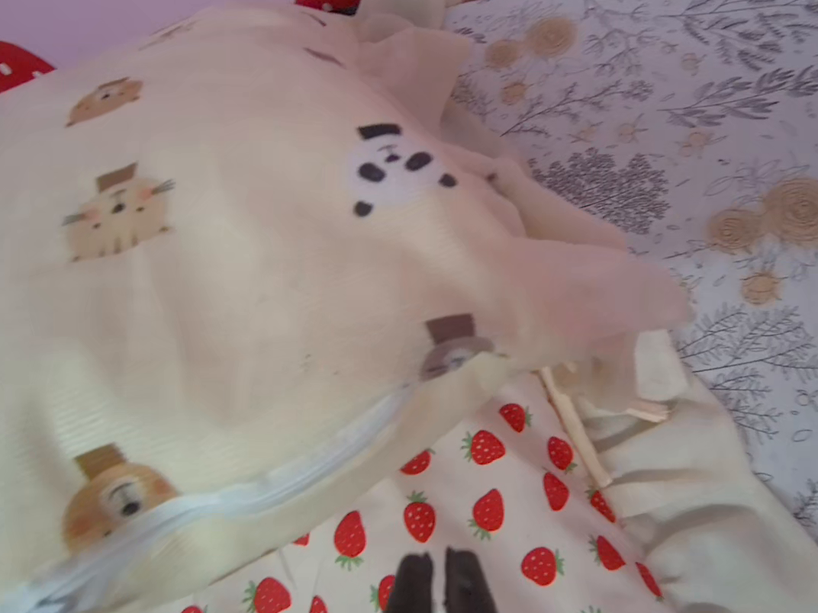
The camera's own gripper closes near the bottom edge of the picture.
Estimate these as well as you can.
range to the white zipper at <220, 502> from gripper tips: 0.06 meters.
